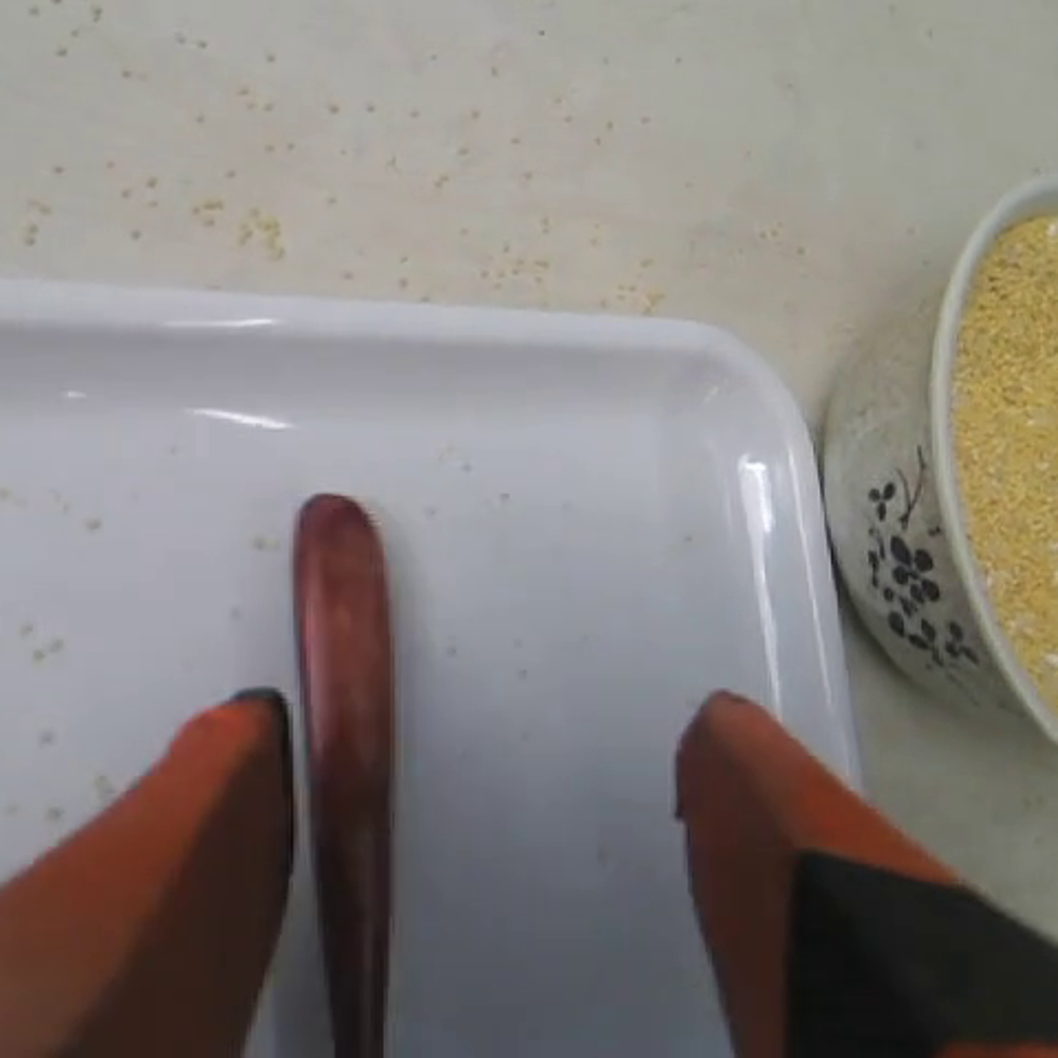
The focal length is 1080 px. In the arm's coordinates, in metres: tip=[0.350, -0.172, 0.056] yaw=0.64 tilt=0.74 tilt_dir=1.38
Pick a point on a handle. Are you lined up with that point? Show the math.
Handle: at (342, 730)
Spot straight below the gripper: (306, 724)
Gap right in the image ≈ 0.005 m
Gap up in the image ≈ -0.001 m
Image right, in the arm's axes = (cos(yaw), sin(yaw)) = (cos(0.64), sin(0.64)) = (0.802, 0.597)
Image up, in the arm's axes = (-sin(yaw), cos(yaw)) = (-0.597, 0.802)
Move = gap right * image right + gap up * image up = 0.005 * (0.802, 0.597) + (-0.001) * (-0.597, 0.802) = (0.005, 0.002) m
Goal = tip + move = (0.350, -0.172) + (0.005, 0.002) = (0.355, -0.170) m
Distance to move = sqrt(0.005^2 + 0.002^2) = 0.005 m
Lined up (within 0.02 m)? 0.005 < 0.02, so yes
